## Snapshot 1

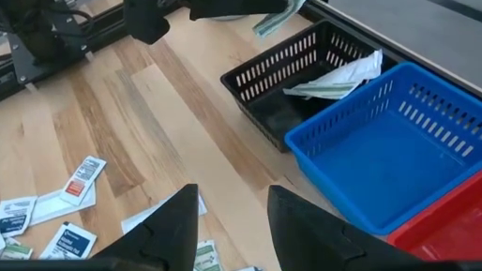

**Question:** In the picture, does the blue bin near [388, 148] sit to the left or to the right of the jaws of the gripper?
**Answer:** right

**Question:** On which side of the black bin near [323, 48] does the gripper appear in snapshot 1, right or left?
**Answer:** left

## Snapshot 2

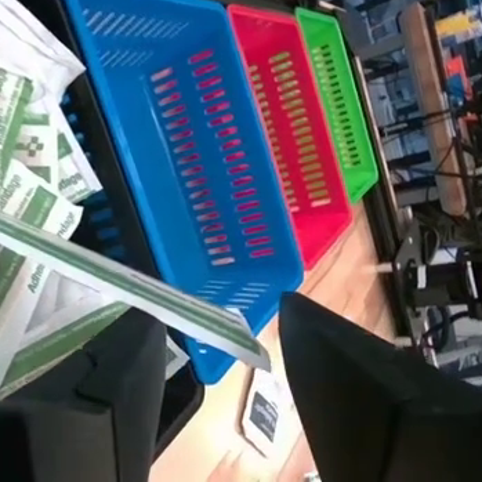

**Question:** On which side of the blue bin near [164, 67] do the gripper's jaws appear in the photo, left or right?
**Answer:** right

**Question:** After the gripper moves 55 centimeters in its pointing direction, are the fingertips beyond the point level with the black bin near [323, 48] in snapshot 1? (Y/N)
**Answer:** Y

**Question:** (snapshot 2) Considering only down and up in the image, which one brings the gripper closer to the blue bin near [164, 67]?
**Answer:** up

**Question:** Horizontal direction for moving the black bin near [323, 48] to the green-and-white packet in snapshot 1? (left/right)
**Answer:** left

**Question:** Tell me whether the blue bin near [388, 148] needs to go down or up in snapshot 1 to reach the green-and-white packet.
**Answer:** down

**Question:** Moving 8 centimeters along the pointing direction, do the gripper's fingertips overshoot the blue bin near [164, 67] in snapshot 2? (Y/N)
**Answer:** N

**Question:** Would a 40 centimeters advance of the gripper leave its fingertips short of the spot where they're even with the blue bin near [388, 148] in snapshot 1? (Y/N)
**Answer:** N

